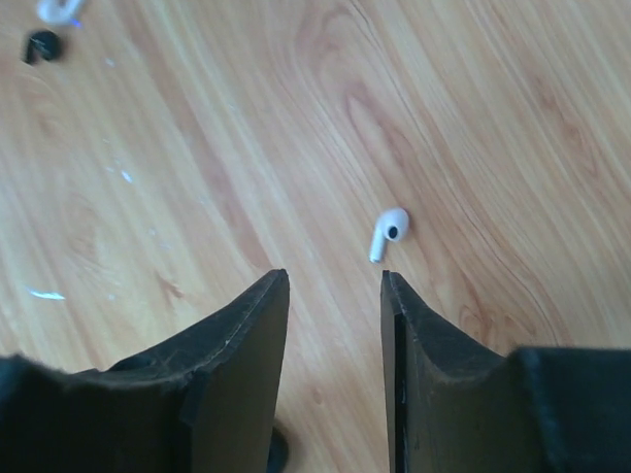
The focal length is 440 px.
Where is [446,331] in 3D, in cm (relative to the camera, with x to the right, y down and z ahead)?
(2.7, 2.0, 9.0)

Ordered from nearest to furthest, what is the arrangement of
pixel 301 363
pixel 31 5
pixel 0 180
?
pixel 301 363
pixel 31 5
pixel 0 180

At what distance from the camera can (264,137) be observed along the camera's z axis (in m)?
0.251

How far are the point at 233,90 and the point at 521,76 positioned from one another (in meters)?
0.153

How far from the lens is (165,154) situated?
10.72 inches

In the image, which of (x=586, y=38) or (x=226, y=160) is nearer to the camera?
(x=586, y=38)

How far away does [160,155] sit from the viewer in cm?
27.4

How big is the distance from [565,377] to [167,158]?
10.63 inches

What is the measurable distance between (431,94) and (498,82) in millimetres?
32

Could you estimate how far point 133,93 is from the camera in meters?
0.275

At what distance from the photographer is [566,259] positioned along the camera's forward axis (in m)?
0.206

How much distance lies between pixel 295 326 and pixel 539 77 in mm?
182

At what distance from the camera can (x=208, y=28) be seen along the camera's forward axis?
0.836 feet

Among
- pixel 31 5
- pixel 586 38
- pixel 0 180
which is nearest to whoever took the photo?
pixel 586 38

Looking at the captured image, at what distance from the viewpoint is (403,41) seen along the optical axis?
22.1 cm

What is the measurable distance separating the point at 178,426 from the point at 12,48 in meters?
0.335

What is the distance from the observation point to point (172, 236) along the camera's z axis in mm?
277

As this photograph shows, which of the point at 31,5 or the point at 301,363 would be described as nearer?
the point at 301,363

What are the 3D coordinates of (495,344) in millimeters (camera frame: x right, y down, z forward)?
(92, 55, 221)

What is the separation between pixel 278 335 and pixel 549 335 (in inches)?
5.87

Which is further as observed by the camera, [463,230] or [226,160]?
[226,160]

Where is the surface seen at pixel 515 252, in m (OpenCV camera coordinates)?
(0.099, 0.008, 0.214)

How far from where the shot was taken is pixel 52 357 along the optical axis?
0.318m
